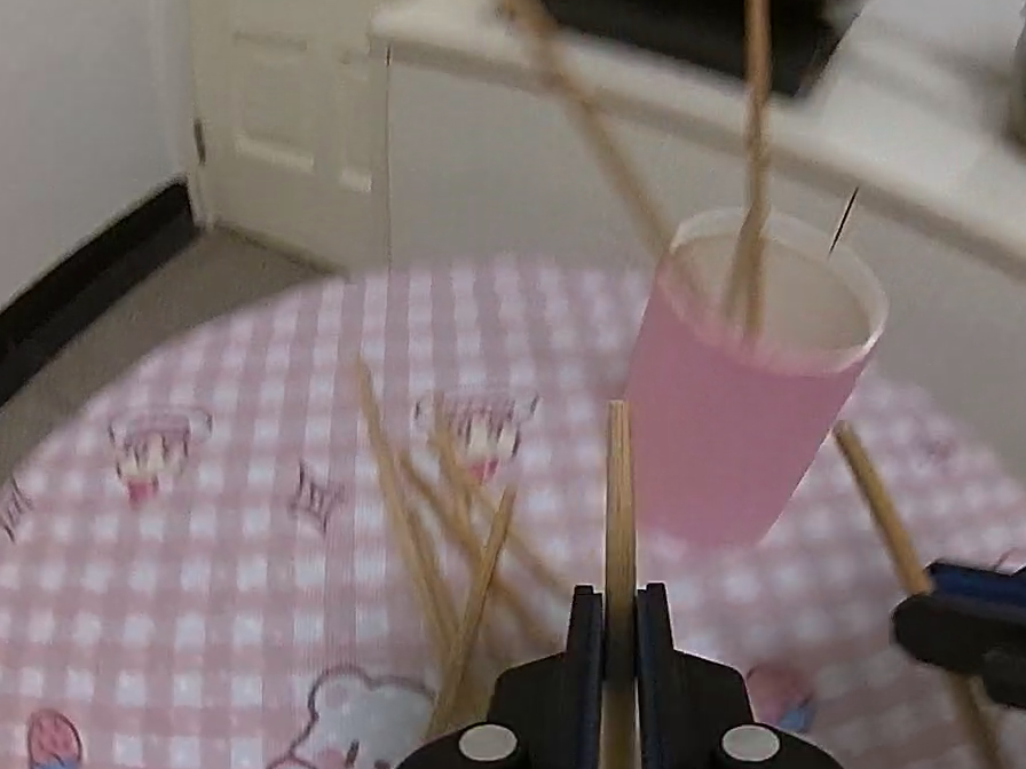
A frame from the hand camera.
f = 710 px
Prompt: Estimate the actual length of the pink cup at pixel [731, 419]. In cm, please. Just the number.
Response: 13.4

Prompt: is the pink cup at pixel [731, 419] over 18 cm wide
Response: no

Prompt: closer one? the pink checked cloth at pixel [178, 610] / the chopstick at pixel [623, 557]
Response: chopstick

